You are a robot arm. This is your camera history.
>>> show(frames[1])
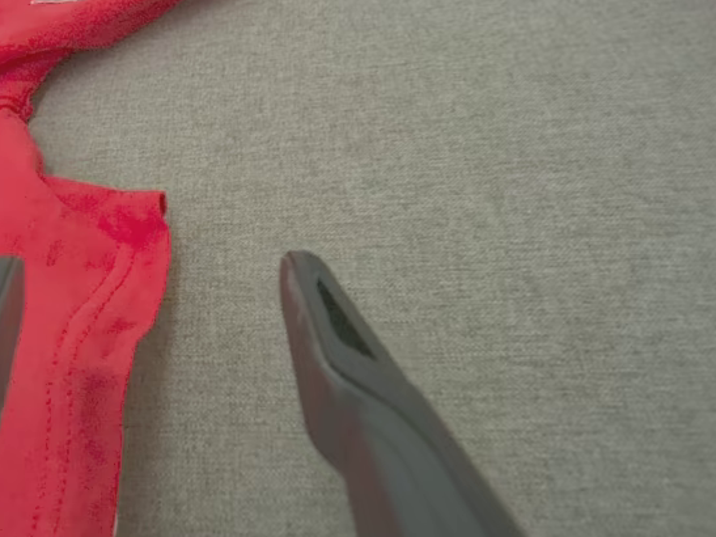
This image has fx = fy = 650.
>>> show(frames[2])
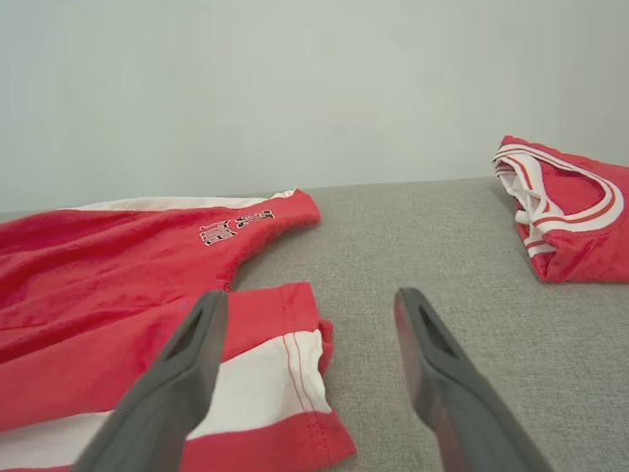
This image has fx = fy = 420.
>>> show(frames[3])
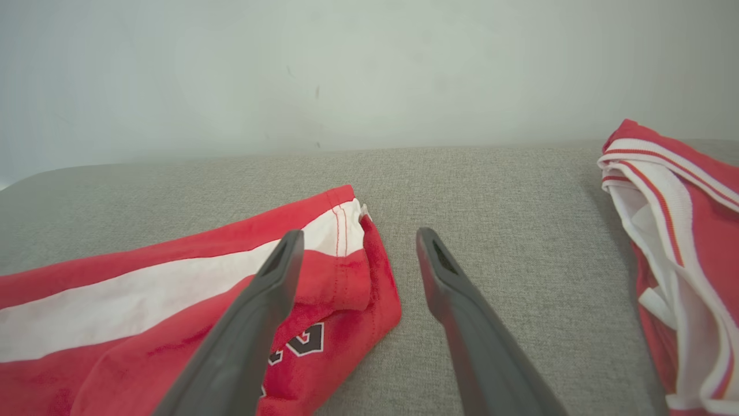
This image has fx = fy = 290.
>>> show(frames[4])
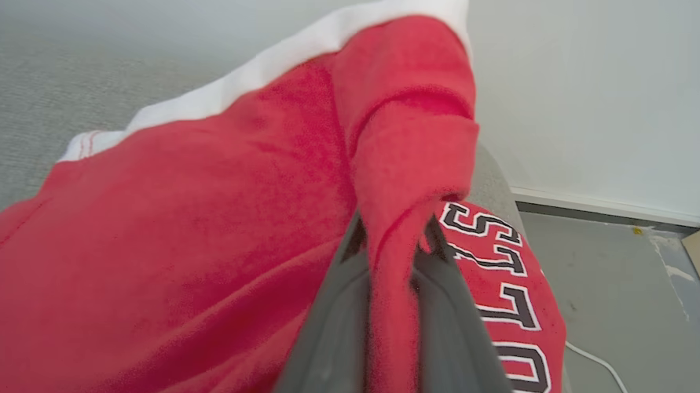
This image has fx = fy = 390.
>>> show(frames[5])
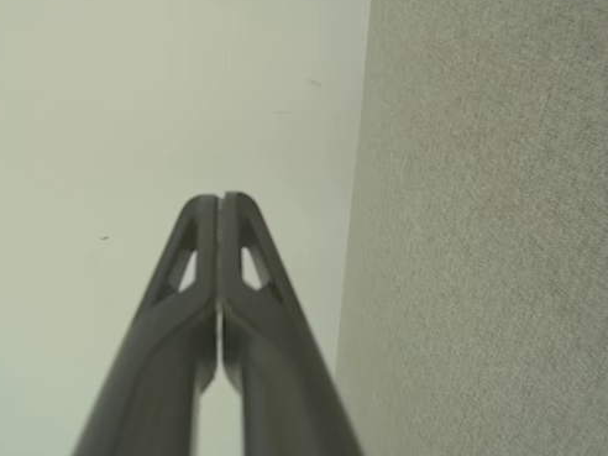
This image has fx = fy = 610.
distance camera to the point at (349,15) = 59.2 cm
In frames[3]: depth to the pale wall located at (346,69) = 38.2 cm
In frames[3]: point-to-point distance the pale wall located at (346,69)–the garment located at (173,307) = 35.3 cm
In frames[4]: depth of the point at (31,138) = 22.4 cm
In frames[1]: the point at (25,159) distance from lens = 18.8 cm
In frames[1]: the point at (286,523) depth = 14.2 cm
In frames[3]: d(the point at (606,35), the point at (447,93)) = 18.2 cm
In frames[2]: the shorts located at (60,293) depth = 27.4 cm
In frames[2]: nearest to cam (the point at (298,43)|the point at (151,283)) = the point at (151,283)
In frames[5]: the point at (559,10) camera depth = 20.5 cm
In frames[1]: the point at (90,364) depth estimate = 14.6 cm
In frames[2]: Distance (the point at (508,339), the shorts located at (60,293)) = 28.2 cm
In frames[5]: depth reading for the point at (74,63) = 51.6 cm
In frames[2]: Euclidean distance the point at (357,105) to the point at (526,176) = 31.9 cm
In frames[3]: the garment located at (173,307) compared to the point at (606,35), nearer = the garment located at (173,307)
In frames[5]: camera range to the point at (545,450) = 22.6 cm
